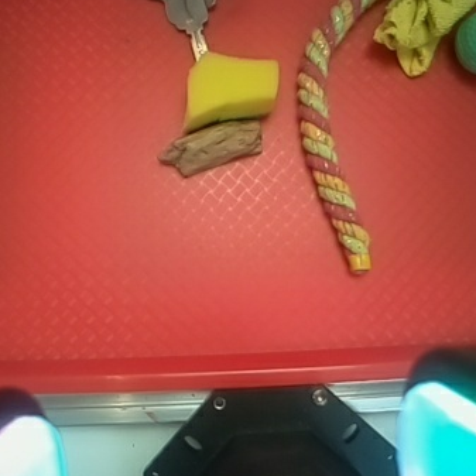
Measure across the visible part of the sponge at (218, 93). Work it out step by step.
Physical span ≈ 5.5 cm
Opposite edges: (186, 91), (276, 98)
Span in the image = √((276 - 186)² + (98 - 91)²) = 90 px
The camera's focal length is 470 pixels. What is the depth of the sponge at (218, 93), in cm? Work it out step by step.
Distance = focal length · physical span / span in the image = 470 · 5.5 / 90 = 28.7 cm
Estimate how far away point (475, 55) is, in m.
0.288
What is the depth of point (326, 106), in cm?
30.4
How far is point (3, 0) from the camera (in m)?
0.310
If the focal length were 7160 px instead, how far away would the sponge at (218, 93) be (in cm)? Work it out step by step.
Distance = focal length · physical span / span in the image = 7160 · 5.5 / 90 = 437.6 cm
